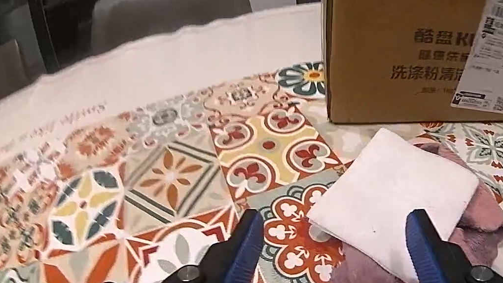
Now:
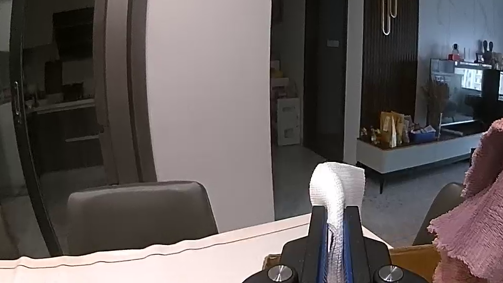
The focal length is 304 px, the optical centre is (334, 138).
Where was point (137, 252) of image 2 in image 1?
[169, 34]
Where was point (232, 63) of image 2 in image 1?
out of view
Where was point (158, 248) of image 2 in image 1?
[192, 27]
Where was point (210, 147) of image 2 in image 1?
out of view
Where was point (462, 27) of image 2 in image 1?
out of view
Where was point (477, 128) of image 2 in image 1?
hidden
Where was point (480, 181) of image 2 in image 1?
moved
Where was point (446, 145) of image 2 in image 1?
hidden
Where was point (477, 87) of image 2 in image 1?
out of view
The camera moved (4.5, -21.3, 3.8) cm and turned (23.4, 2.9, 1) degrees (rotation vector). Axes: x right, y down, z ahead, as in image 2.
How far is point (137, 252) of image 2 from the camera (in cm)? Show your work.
Match in image 1: (169, 34)
Lens distortion: too large to triangulate
Depth ≈ 48.7 cm
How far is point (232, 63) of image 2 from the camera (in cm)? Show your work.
Match in image 1: out of view, so can't triangulate
Depth ≈ 130.1 cm
